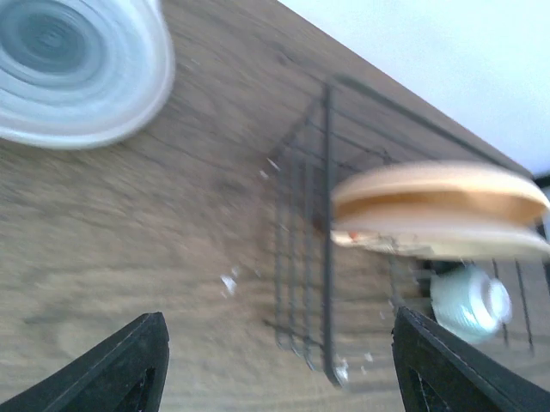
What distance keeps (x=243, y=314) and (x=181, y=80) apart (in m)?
0.236

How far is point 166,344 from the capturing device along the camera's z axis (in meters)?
0.096

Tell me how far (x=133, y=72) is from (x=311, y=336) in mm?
305

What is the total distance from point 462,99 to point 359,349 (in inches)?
18.68

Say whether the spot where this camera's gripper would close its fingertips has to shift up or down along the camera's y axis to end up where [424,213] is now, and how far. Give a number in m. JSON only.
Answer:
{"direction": "up", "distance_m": 0.031}

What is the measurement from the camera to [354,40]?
1.620 ft

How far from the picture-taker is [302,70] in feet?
1.431

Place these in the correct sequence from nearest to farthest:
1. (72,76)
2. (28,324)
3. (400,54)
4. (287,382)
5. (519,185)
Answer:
1. (28,324)
2. (519,185)
3. (72,76)
4. (287,382)
5. (400,54)

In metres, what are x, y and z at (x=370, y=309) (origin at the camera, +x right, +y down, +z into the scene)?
(0.111, 0.121, 0.406)

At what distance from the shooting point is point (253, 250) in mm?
334

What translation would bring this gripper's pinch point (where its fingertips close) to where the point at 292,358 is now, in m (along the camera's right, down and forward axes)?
(0.013, 0.113, 0.236)

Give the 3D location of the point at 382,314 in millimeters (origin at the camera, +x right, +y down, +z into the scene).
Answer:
(129, 131, 415)

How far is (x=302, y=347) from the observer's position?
0.341m

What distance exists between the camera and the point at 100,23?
0.289m

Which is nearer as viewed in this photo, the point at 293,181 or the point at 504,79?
the point at 293,181

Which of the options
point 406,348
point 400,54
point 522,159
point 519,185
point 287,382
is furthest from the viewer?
point 522,159

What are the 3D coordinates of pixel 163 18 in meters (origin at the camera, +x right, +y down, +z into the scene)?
(-0.116, -0.193, 0.338)

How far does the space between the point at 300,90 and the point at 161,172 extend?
21.6 centimetres

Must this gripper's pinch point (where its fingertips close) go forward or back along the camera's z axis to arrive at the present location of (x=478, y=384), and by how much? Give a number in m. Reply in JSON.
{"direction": "back", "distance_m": 0.039}

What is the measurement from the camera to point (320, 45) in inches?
18.45

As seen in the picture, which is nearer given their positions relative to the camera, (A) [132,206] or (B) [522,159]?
(A) [132,206]

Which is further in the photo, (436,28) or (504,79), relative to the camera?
(504,79)

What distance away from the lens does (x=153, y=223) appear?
286 mm

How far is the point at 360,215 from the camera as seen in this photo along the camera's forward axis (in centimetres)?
27.4

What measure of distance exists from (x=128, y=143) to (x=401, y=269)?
366 millimetres

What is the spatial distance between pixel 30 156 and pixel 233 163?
0.555 ft

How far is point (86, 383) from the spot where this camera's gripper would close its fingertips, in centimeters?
5.1
